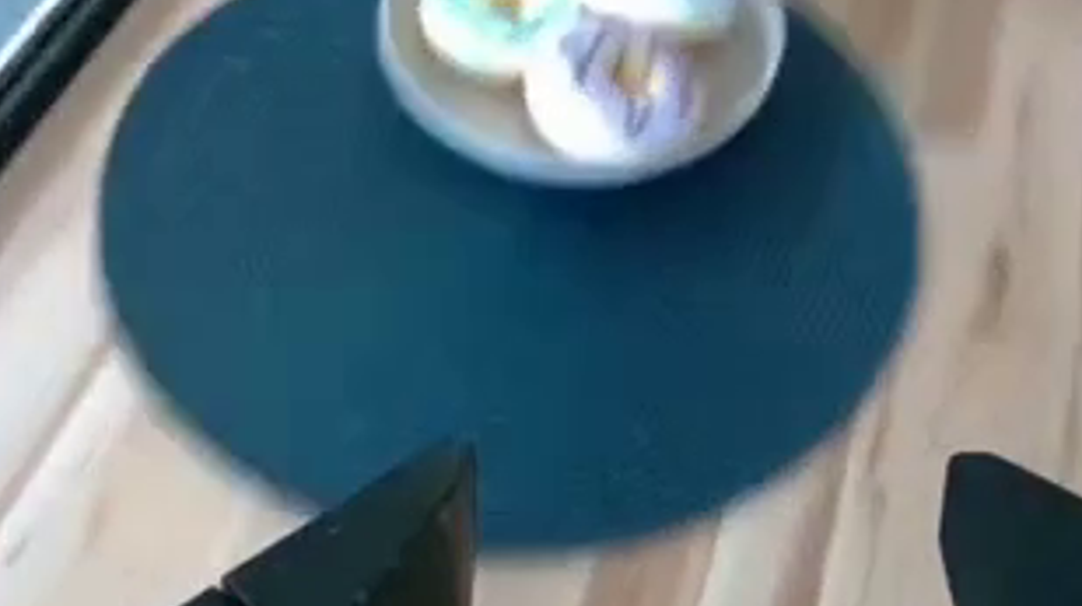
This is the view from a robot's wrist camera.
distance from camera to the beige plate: 538 millimeters
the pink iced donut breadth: 82 millimeters
